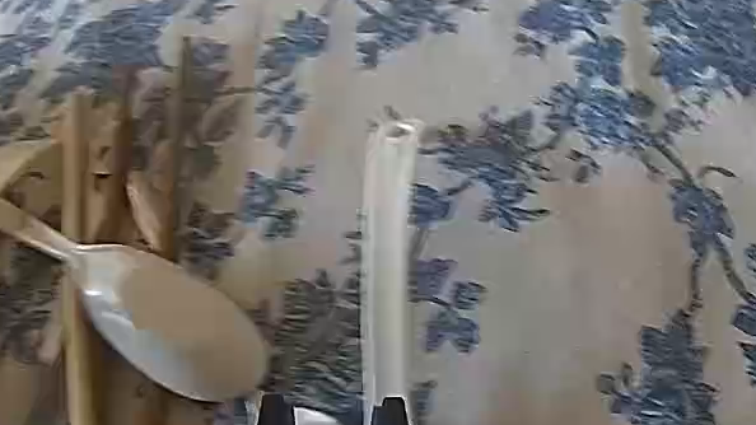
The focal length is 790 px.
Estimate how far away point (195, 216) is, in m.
0.244
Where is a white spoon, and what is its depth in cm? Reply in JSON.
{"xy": [162, 317], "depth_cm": 20.3}
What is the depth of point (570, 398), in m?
0.186
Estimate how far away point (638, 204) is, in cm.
21.4
